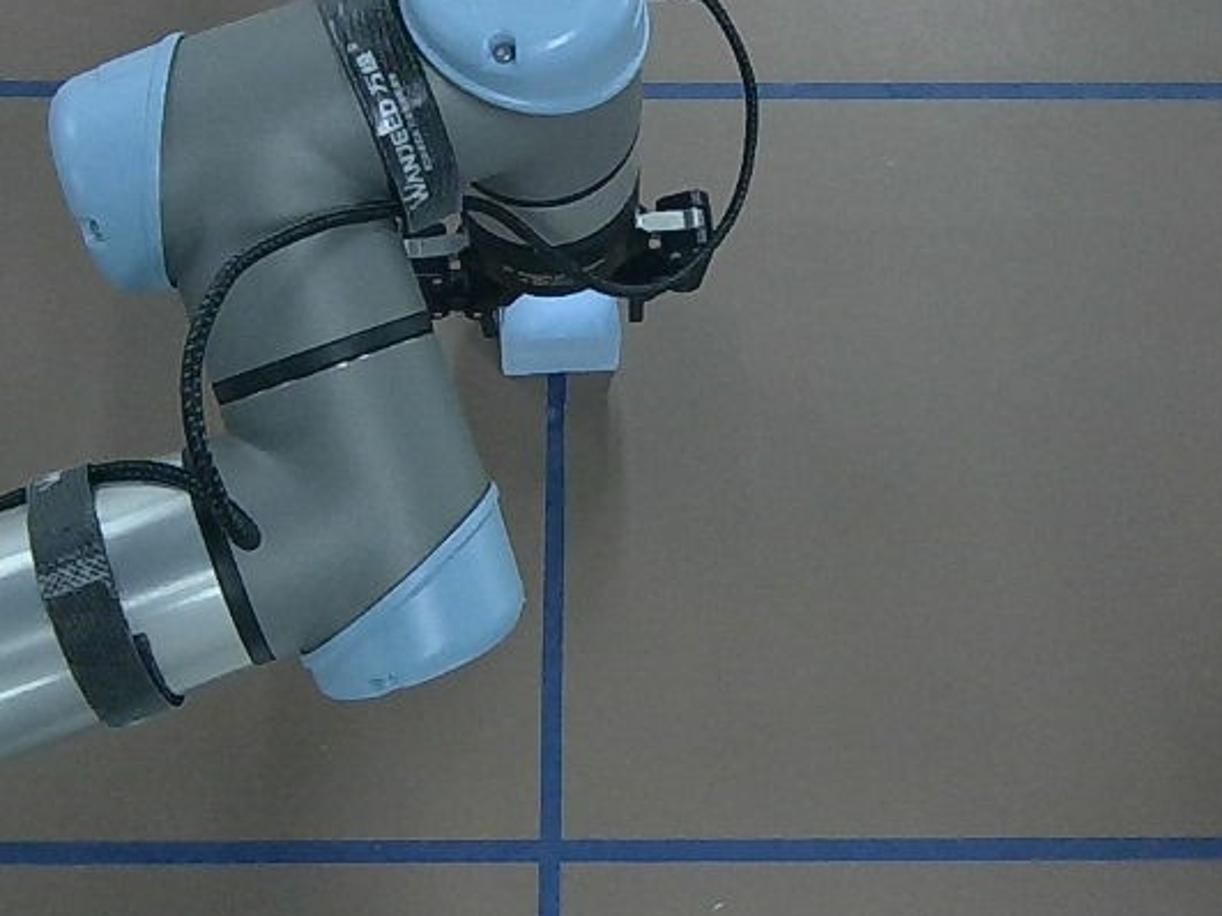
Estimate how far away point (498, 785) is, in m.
0.767
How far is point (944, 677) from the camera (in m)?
0.789
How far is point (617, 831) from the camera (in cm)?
76.3
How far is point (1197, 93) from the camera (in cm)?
90.1
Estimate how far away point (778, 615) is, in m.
0.795
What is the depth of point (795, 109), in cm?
89.7
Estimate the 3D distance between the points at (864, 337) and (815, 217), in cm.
7.1
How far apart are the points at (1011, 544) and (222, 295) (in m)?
0.480
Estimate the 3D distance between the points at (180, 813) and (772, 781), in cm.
28.2
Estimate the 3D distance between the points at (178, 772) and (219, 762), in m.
0.020
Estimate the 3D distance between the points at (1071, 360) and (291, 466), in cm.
49.1
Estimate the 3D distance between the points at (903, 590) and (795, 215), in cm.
20.8
